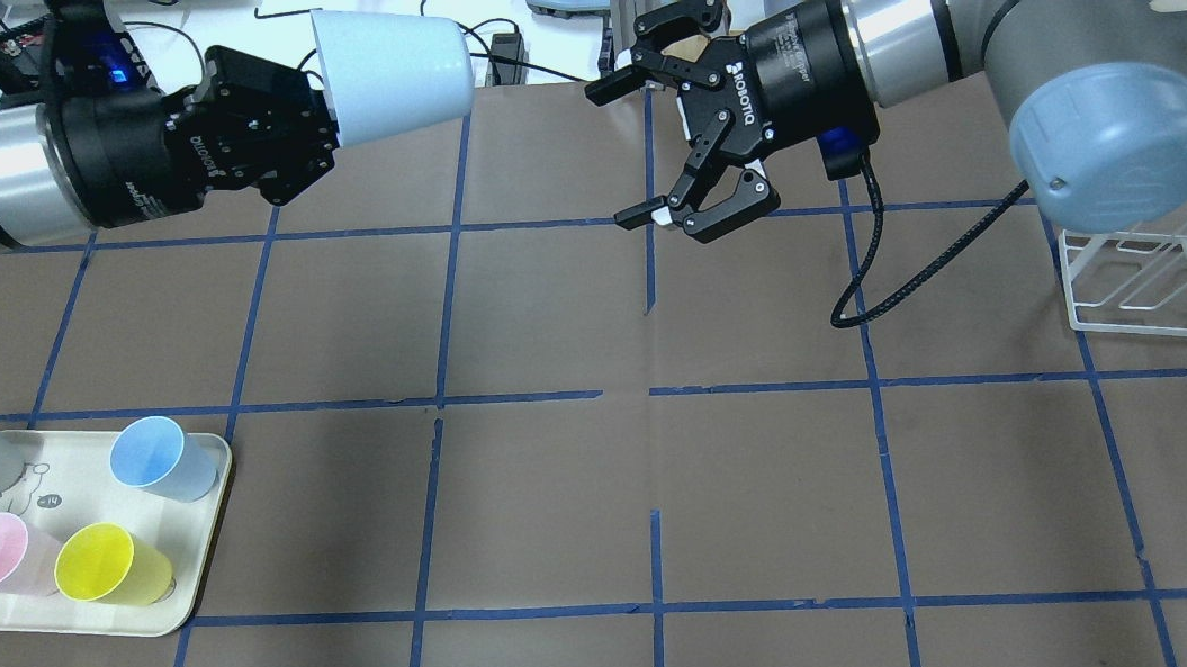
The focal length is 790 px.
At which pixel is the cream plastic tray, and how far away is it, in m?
(182, 532), 0.841 m
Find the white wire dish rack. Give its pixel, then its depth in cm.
(1179, 281), 85.2 cm
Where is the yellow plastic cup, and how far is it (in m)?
(98, 561), 0.796 m
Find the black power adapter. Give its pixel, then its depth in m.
(509, 55), 1.205 m
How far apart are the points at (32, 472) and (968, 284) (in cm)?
108.6
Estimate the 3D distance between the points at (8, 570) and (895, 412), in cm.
91.4
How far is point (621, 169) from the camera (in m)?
1.018
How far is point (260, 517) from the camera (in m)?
0.846
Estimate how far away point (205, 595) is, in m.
0.814
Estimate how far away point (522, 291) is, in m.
0.948
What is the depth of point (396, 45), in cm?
45.2
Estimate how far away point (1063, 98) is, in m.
0.346
